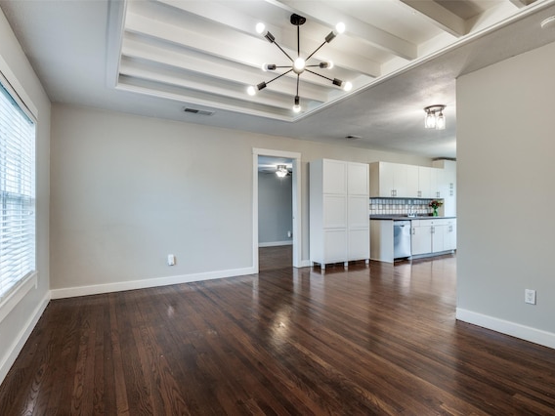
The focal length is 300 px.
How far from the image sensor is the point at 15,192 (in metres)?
2.39

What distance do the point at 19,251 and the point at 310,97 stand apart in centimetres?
324

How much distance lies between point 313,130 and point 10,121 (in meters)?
3.81

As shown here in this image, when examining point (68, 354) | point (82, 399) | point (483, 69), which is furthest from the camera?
point (483, 69)

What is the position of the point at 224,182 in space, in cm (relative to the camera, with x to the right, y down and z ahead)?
(-85, -42, 484)

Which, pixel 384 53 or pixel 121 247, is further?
pixel 121 247

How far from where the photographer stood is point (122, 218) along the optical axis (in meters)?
4.09

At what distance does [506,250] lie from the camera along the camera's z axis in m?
2.62

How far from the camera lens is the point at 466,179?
289cm

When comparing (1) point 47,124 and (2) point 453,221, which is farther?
(2) point 453,221

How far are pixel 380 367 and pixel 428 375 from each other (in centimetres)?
30

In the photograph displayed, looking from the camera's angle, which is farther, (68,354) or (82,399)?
(68,354)

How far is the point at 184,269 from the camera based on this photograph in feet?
14.8

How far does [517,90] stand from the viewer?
2528 millimetres

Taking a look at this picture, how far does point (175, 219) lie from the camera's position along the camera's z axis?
4448 millimetres

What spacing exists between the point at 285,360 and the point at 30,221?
2.62 m

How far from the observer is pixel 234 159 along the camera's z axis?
194 inches

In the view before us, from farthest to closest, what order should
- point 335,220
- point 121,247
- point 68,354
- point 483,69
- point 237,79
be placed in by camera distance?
point 335,220, point 121,247, point 237,79, point 483,69, point 68,354

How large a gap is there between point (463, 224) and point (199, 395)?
2.72m

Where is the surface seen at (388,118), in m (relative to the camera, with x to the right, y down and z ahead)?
(1.61, -1.30, 4.34)

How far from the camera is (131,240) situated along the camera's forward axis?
4.14 meters

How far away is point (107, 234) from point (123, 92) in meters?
1.84

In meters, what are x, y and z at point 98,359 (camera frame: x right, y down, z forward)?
(-1.32, 1.12, 2.24)
